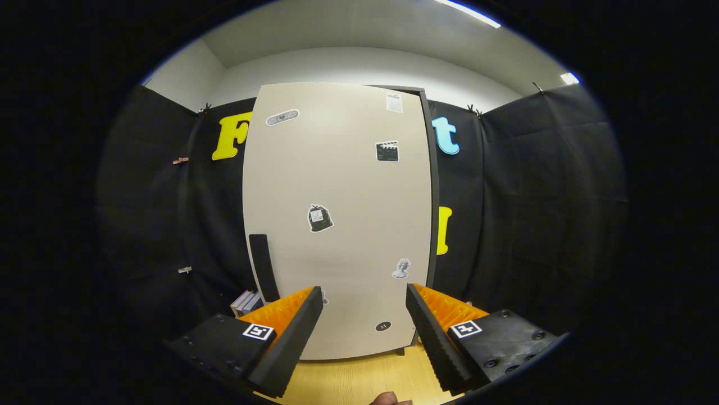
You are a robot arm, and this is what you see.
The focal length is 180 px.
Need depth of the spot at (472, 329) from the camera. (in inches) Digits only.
2.4
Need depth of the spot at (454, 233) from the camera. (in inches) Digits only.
38.2
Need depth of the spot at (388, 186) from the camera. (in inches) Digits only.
12.8
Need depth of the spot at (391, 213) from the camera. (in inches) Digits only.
12.9
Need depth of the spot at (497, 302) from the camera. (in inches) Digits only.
30.4
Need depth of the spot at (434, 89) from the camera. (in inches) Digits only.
35.7
